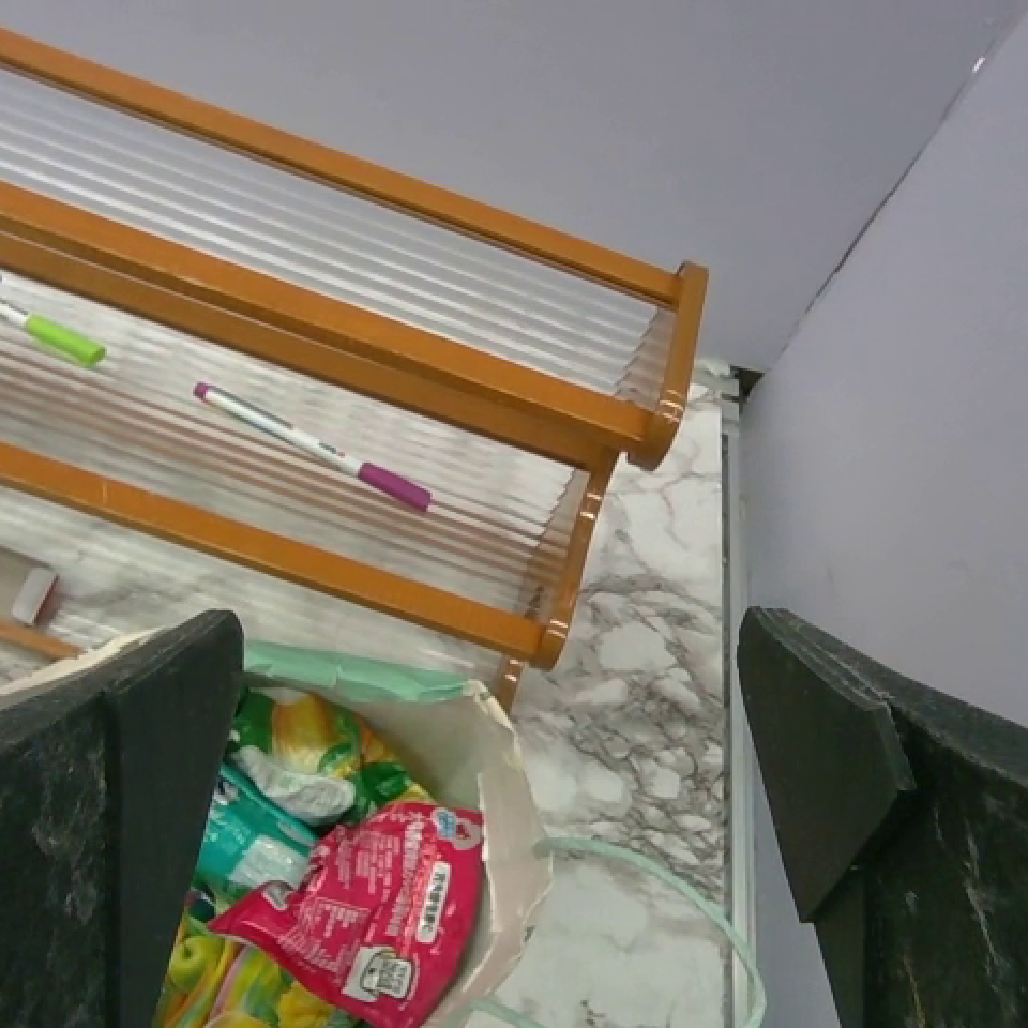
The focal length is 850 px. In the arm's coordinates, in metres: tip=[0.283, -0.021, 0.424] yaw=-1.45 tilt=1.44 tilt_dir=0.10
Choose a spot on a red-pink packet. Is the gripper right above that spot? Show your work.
Red-pink packet: at (369, 932)
Going straight down, the gripper lands at: (376, 861)
Error right in the image ≈ 0.000 m
Error up in the image ≈ -0.026 m
Image right, in the arm's axes = (cos(yaw), sin(yaw)) = (cos(-1.45), sin(-1.45)) = (0.121, -0.993)
Image up, in the arm's axes = (-sin(yaw), cos(yaw)) = (0.993, 0.121)
Move = error right × image right + error up × image up = 0.000 × (0.121, -0.993) + (-0.026) × (0.993, 0.121) = (-0.026, -0.003) m
Goal = tip + move = (0.283, -0.021) + (-0.026, -0.003) = (0.257, -0.024) m
Length of the move = √((-0.026)² + (-0.003)²) = 0.026 m
Lined up (within 0.02 m)? 0.026 ≥ 0.02, so no
